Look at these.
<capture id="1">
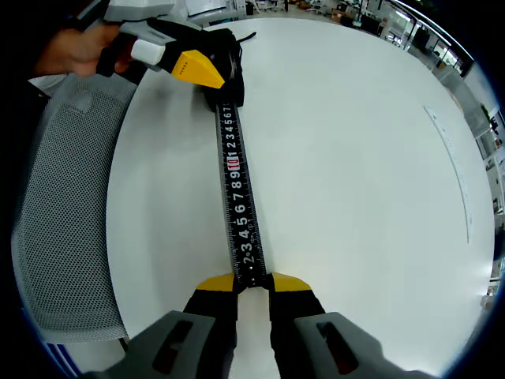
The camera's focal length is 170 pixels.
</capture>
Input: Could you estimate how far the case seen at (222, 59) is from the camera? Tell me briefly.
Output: Close to 115 mm.
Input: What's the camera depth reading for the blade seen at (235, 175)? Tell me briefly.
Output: 131 mm.
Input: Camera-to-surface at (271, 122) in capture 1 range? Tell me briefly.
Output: 165 mm or so.
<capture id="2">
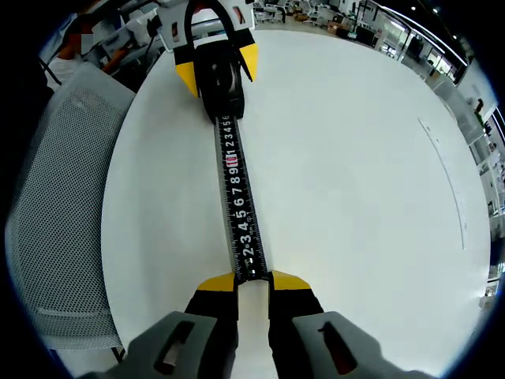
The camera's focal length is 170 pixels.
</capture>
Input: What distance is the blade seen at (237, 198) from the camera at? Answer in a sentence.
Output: The depth is 130 mm.
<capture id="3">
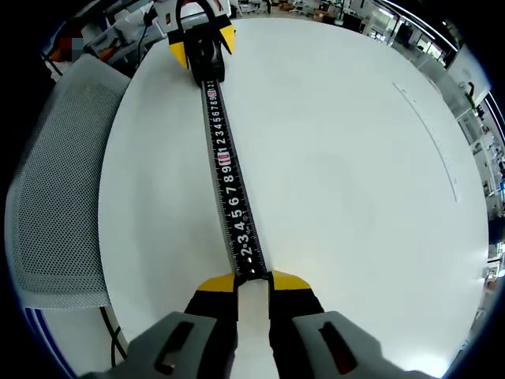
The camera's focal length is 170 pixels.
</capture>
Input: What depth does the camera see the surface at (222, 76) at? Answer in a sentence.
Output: I'd say 182 mm.
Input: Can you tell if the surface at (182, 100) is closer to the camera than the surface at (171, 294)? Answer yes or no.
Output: no
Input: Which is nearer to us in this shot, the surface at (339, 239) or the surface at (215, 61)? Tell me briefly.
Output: The surface at (339, 239), it seems.
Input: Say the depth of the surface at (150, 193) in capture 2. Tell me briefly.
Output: 154 mm or so.
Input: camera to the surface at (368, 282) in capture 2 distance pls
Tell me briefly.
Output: Around 119 mm.
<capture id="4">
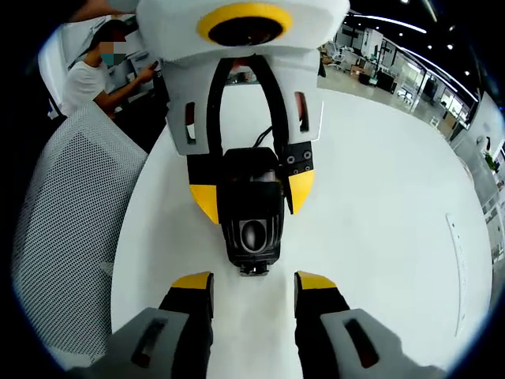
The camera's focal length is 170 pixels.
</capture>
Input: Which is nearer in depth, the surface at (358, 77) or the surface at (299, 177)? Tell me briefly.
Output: The surface at (299, 177).
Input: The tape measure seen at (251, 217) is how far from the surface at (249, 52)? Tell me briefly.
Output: Somewhere around 99 mm.
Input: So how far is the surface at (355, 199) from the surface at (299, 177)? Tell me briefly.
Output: Around 123 mm.
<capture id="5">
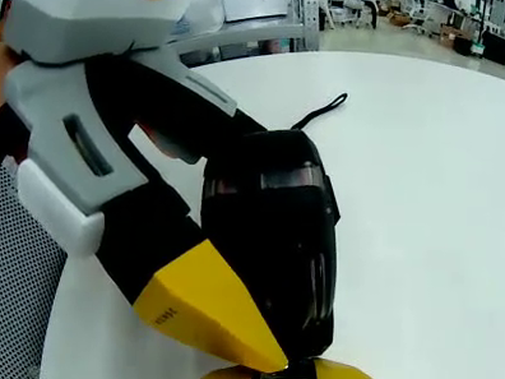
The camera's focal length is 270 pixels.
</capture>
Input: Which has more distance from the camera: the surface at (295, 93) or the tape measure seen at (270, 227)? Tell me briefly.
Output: The surface at (295, 93), by depth.
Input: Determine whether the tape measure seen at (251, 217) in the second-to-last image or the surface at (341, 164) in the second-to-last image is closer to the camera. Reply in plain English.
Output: The tape measure seen at (251, 217) in the second-to-last image, by the look of it.
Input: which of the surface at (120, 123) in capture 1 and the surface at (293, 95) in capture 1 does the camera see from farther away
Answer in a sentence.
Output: It's the surface at (120, 123) in capture 1.
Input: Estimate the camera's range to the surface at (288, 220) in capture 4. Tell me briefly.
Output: 179 mm, roughly.
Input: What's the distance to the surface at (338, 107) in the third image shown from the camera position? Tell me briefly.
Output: About 181 mm from the camera.
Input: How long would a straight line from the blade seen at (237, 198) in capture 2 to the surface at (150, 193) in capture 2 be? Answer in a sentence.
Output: That's roughly 101 mm.
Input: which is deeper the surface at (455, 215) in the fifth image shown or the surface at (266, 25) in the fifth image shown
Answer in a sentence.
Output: That's the surface at (266, 25) in the fifth image shown.
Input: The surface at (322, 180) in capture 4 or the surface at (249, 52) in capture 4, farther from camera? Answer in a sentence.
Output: The surface at (322, 180) in capture 4 is the more distant one.
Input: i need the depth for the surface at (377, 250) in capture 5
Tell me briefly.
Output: 149 mm.
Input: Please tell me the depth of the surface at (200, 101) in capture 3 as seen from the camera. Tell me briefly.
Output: 183 mm, roughly.
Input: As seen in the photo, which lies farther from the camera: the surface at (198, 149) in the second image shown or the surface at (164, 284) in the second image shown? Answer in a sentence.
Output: The surface at (198, 149) in the second image shown, it's more distant.
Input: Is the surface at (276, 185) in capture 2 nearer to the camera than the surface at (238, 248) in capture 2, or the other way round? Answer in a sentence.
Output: The closer one is the surface at (238, 248) in capture 2.
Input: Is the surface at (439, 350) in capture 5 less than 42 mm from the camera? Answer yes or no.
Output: no
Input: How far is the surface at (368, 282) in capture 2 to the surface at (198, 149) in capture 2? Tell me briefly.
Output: Roughly 224 mm in a straight line.
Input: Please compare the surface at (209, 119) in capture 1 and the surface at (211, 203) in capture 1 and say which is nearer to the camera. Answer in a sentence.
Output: The surface at (211, 203) in capture 1 is nearer the lens.
